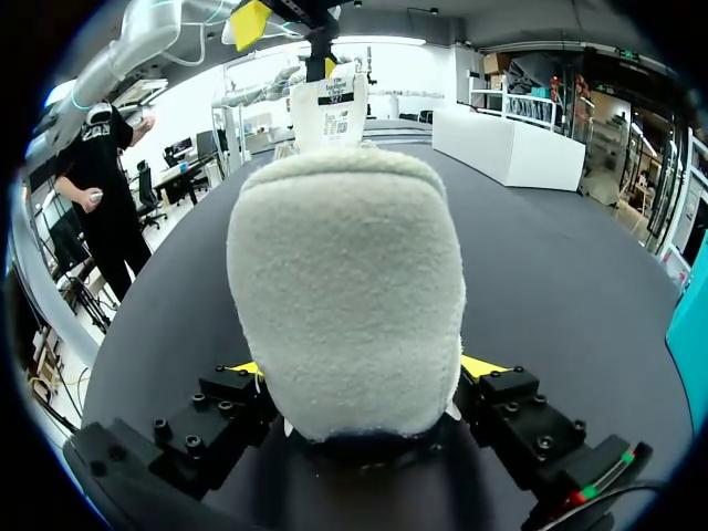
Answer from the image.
Question: What depth does the camera see the surface at [474, 406] at (centimetres)?
Answer: Around 7.4 cm.

Question: For the log: distance between the surface at [533, 123] and the surface at [474, 406] (centimetres)?
Answer: Around 389.8 cm.

Question: Which is nearer in depth, the surface at [254, 453] or the surface at [533, 123]?
Answer: The surface at [254, 453].

Question: Between the surface at [220, 256] and the surface at [426, 85], which is at greater depth?
Answer: The surface at [426, 85].

Question: What's the camera's distance to the surface at [211, 248] (centimetres)?
Answer: Around 26.3 cm.

Question: I need the actual distance from the surface at [254, 453] to the surface at [220, 256], not the on-screen one. Use centimetres.
Answer: Around 23.2 cm.

Question: What distance is the surface at [173, 316] from the camera at (centimetres)?
Answer: Around 17.0 cm.

Question: how far the surface at [173, 316] from the surface at [426, 85]
Use centimetres.
Answer: Around 454.5 cm.

